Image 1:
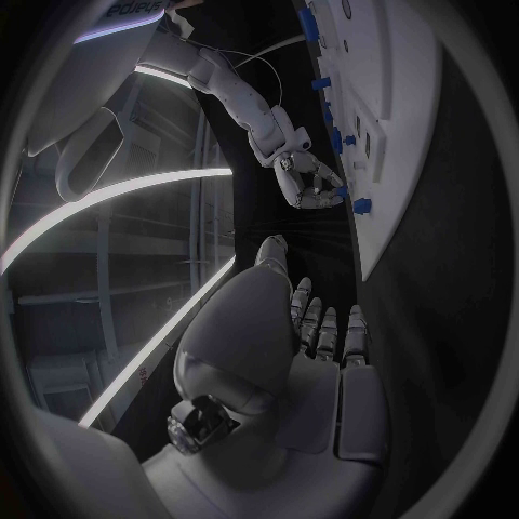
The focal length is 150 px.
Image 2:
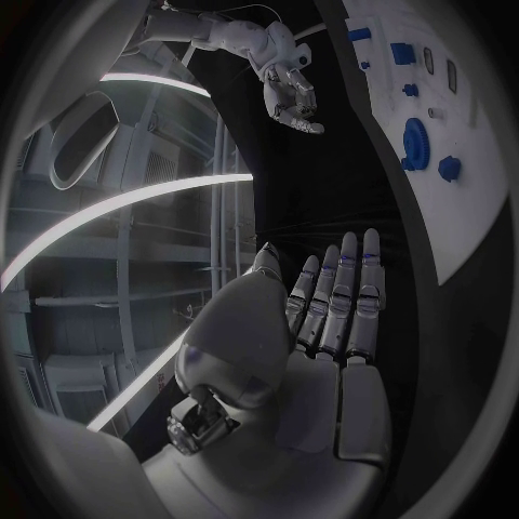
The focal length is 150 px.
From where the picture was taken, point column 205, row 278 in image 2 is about 8 ft away.
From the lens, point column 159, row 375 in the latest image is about 5 ft away.
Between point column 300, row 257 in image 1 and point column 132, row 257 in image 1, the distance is 7 ft.
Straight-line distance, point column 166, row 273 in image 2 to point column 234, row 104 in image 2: 6 ft.
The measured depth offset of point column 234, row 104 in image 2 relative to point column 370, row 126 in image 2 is 2 ft.
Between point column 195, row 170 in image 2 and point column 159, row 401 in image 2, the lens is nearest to point column 159, row 401 in image 2.
